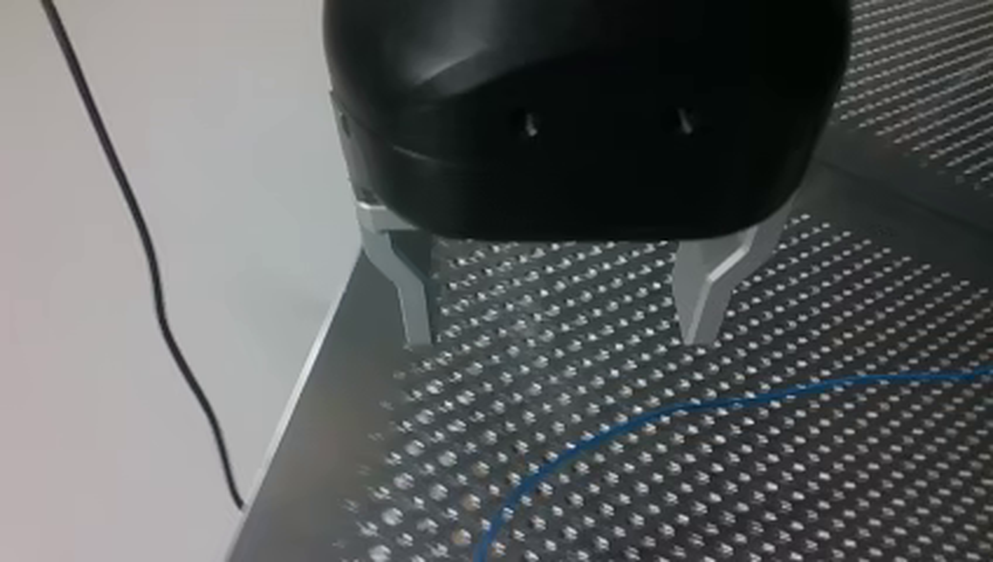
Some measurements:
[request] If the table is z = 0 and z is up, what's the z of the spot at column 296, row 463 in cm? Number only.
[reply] 0.0
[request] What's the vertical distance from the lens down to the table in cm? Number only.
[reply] 40.0
